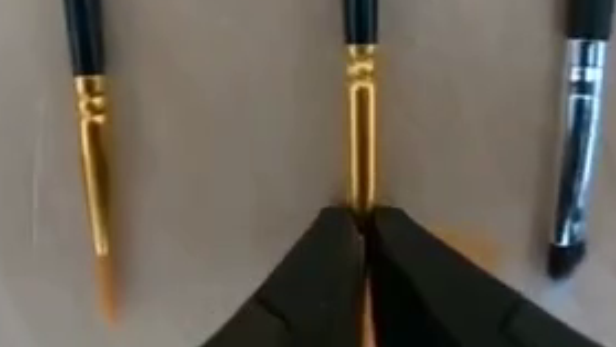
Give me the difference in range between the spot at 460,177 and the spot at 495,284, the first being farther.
Around 2.8 cm, I think.

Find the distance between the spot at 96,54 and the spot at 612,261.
It's about 8.3 cm.

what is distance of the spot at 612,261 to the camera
Depth: 11.1 cm.

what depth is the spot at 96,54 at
It's 10.2 cm away.

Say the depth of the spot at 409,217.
I'd estimate 10.9 cm.

